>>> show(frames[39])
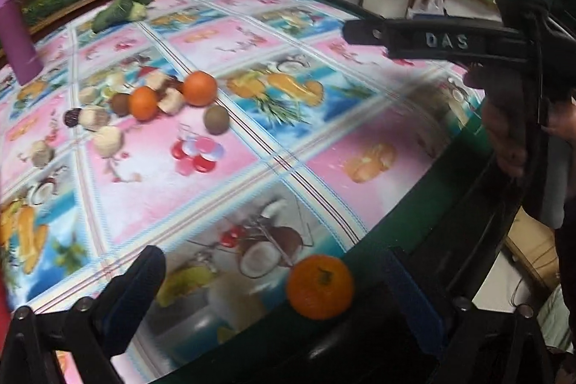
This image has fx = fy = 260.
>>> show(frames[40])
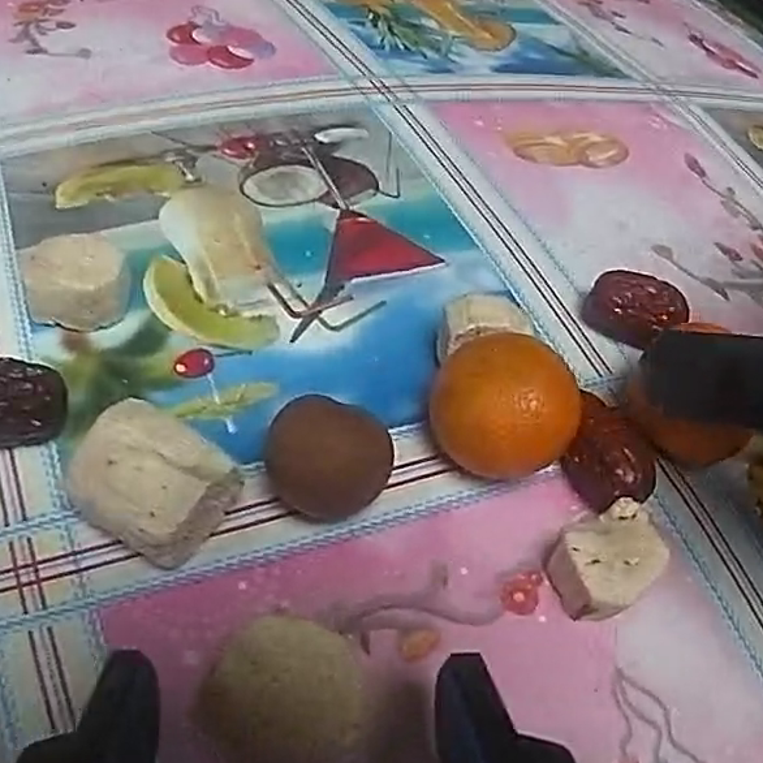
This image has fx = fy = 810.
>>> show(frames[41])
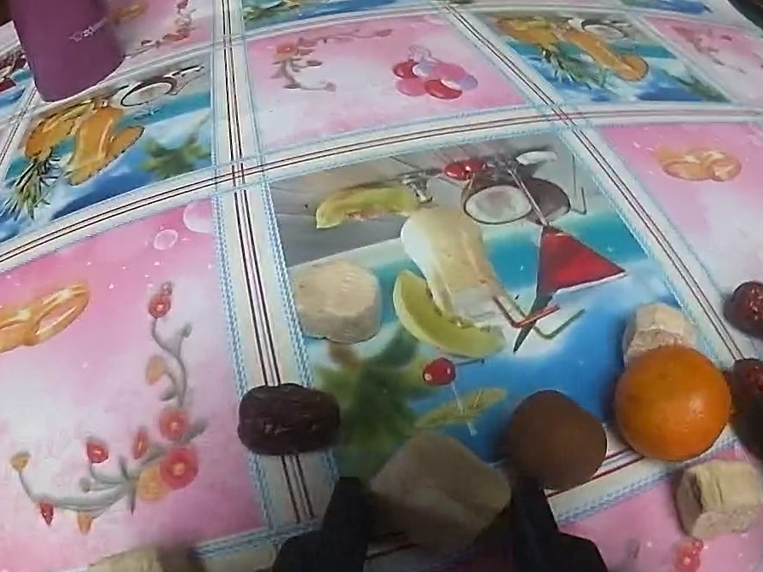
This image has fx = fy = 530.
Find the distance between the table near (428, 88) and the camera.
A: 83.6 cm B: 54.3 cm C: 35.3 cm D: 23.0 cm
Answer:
D
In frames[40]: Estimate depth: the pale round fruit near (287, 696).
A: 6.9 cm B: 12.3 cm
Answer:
B
